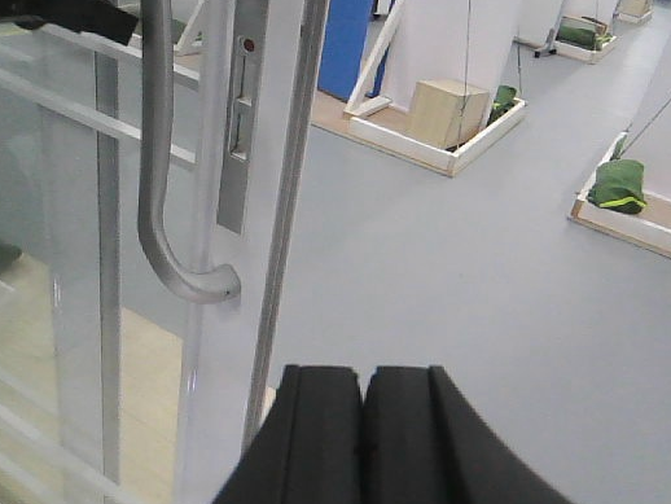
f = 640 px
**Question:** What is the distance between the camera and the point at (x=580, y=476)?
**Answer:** Maybe 1.39 meters.

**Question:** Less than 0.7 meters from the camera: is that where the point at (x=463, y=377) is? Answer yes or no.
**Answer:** no

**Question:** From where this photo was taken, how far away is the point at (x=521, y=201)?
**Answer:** The camera is 2.54 meters from the point at (x=521, y=201).

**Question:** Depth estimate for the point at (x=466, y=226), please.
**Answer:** I'd say 2.28 meters.

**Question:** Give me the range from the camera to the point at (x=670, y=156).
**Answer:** Estimated at 2.62 meters.

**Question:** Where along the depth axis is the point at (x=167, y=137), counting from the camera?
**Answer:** About 0.44 meters.

